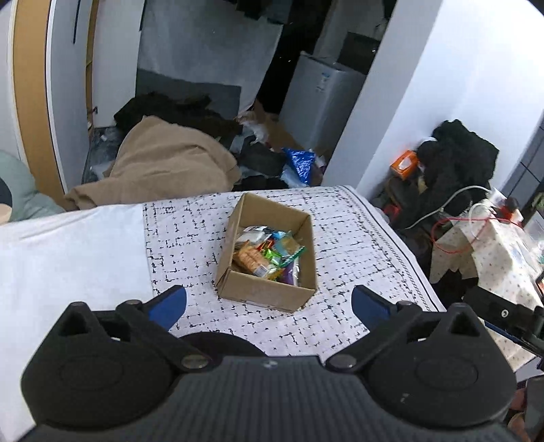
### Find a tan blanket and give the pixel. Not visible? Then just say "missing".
(170, 164)

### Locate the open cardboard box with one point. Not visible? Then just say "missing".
(266, 294)

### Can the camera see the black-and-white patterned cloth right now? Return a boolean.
True

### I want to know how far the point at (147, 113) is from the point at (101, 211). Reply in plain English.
Best guess: 107.7 centimetres.

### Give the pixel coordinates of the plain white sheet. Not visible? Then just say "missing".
(68, 252)

